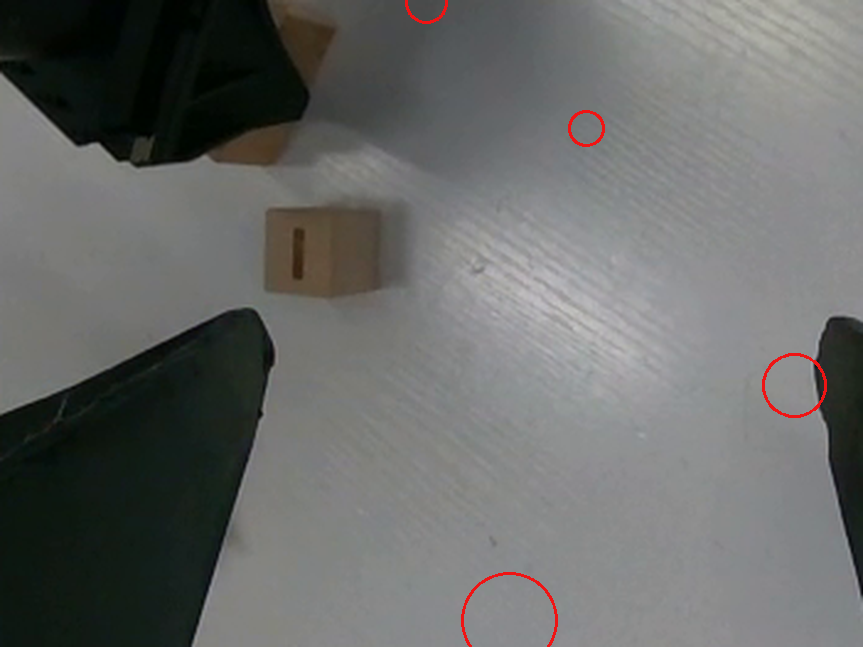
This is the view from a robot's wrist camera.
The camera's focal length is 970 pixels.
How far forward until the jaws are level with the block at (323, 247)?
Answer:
12.6 cm.
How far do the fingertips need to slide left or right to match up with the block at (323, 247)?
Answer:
Left by 8.3 cm.
